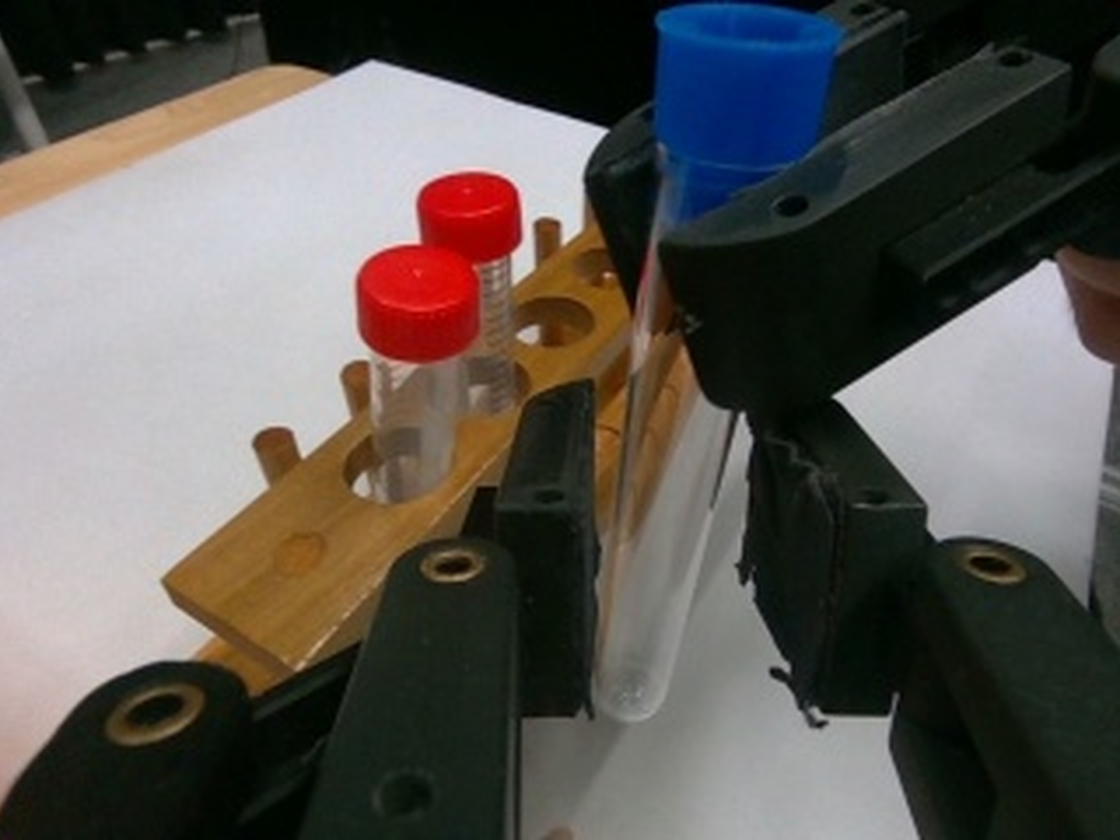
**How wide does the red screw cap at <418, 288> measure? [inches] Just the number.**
0.8

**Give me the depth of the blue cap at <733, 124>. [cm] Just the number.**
7.4

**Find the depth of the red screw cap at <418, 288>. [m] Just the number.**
0.127

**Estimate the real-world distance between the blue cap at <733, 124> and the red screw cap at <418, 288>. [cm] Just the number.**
6.9

